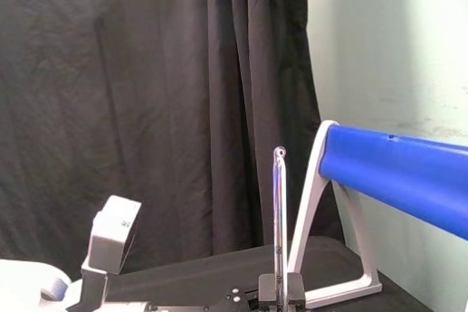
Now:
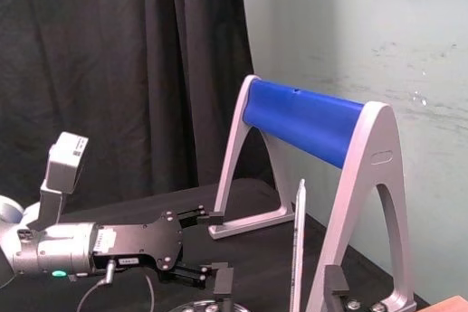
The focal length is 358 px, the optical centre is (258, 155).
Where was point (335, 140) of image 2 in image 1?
[462, 203]
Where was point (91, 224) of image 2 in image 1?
[143, 305]
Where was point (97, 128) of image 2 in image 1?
[158, 179]
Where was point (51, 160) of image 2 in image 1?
[94, 234]
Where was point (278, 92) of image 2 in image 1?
[366, 140]
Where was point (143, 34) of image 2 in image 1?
[206, 85]
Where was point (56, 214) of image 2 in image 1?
[100, 297]
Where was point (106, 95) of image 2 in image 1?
[169, 146]
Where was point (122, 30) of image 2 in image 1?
[186, 81]
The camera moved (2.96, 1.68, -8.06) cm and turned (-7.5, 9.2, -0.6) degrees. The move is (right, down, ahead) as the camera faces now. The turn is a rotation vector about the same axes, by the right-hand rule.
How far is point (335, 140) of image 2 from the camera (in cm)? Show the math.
Match in image 1: (462, 203)
Lens distortion: small
Without the rotation = (462, 203) rotated by (7.5, -9.2, 0.6) degrees = (390, 156)
Disparity in x = 390 - 335 = 55 px
Pixels from centre = 390 - 258 = 132 px
Depth = (focal length * move right - pixels from centre * move ahead) / disparity = (358 * 2.96 - 132 * (-8.06)) / 55 = (1059.68 - (-1063.92)) / 55 = 2123.6 / 55 = 38.6 cm
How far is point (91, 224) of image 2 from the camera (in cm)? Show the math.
Match in image 1: (143, 305)
Lens distortion: small
Without the rotation = (143, 305) rotated by (7.5, -9.2, 0.6) degrees = (81, 259)
Disparity in y = 259 - 224 = 35 px
Pixels from centre = 259 - 155 = 104 px
Depth = (focal length * move down - pixels from centre * move ahead) / disparity = (358 * 1.68 - 104 * (-8.06)) / 35 = (601.44 - (-838.24)) / 35 = 1439.68 / 35 = 41.1 cm
